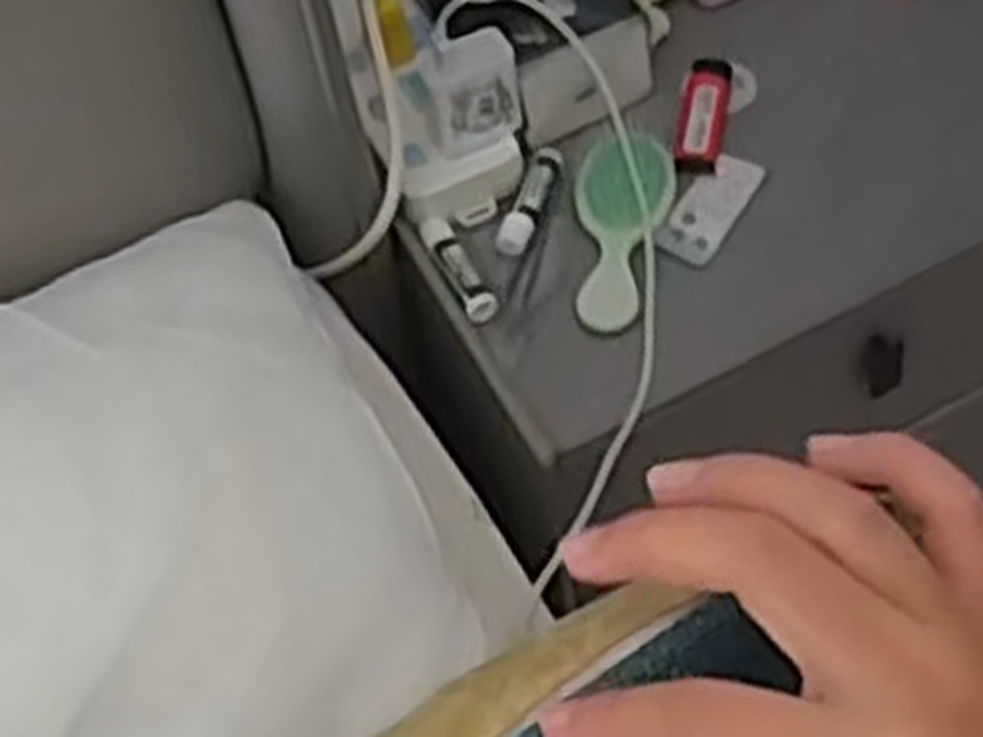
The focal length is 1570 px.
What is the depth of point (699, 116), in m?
0.907
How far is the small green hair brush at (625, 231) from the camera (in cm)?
85.0
